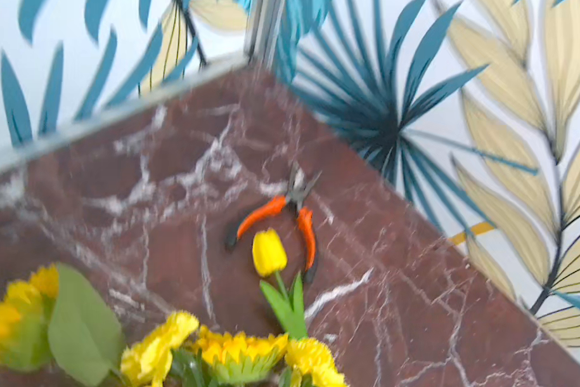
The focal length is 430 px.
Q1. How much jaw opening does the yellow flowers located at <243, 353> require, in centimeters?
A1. Something like 4.4 centimeters.

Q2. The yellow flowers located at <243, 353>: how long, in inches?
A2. around 2.7 inches

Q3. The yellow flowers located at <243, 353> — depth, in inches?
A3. It's 14.6 inches away.

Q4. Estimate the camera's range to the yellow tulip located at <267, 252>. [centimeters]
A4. Somewhere near 46.5 centimeters.

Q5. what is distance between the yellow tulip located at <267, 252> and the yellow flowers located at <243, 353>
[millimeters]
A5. Straight line: 117 millimeters.

